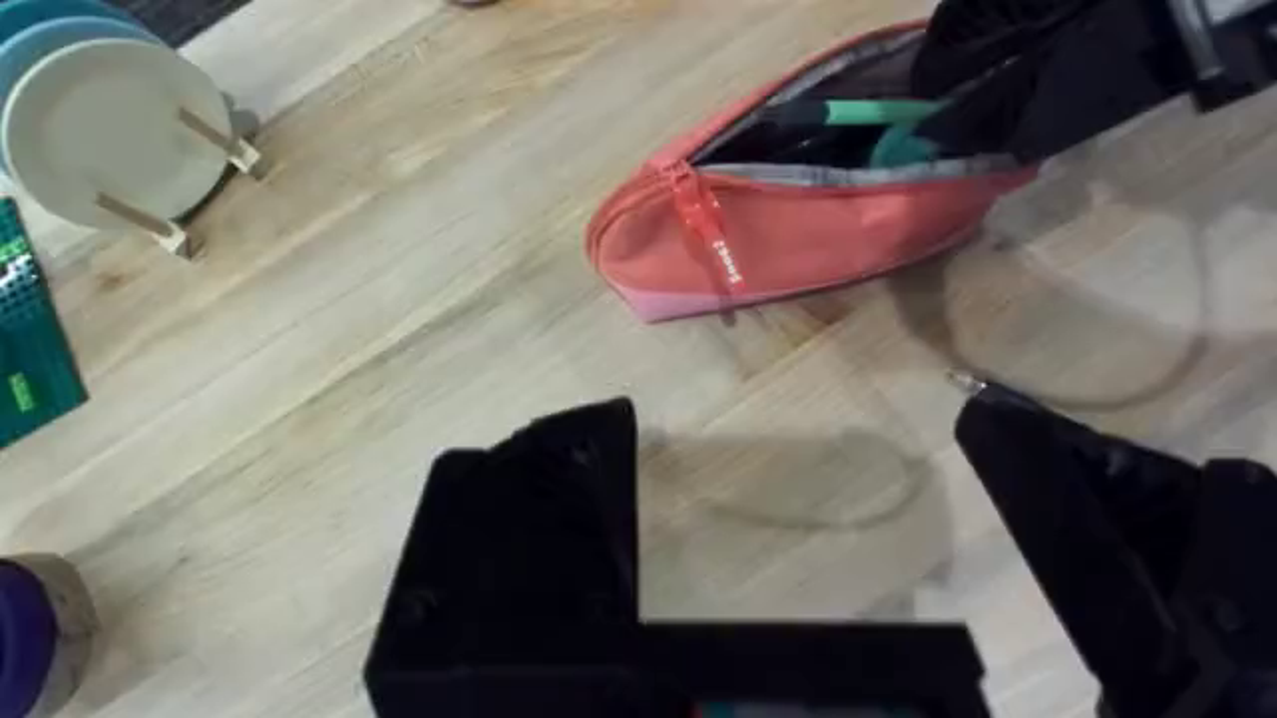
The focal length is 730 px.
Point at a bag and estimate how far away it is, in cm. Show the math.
Position in the image: (751, 220)
Edge pixels: (746, 100), (851, 279)
Apparent size = sqrt((851 - 746)^2 + (279 - 100)^2) = 208 px
Real size: about 10.5 cm
Distance = focal length * real size / apparent size = 730 * 10.5 / 208 = 36.9 cm
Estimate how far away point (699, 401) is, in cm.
41.9
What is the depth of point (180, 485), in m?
0.447
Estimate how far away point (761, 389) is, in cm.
41.6
